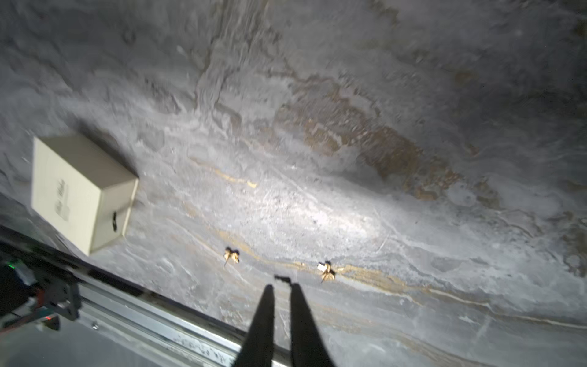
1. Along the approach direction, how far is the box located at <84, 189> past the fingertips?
Estimated 9.2 centimeters.
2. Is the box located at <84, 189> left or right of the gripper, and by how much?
Estimate: 17.5 centimeters left.
